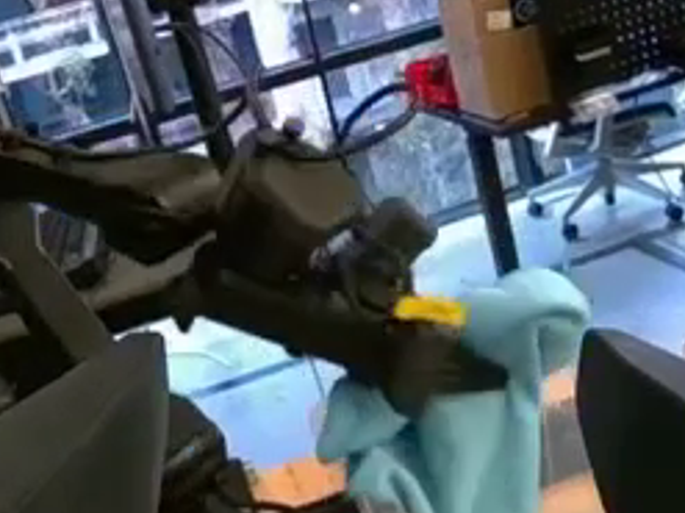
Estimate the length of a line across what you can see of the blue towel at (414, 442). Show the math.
True span: about 13.0 cm
Opposite edges: (324, 425), (539, 467)
Span in the image = sqrt((539 - 324)^2 + (467 - 425)^2) = 219 px
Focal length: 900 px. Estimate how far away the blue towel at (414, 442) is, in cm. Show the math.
Distance from the camera = focal length * true span / span in the image = 900 * 13.0 / 219 = 53.4 cm
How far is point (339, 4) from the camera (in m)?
3.828
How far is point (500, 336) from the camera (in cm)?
49.0
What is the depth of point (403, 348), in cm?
50.9
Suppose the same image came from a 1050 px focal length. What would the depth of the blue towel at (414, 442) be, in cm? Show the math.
Distance from the camera = focal length * true span / span in the image = 1050 * 13.0 / 219 = 62.3 cm
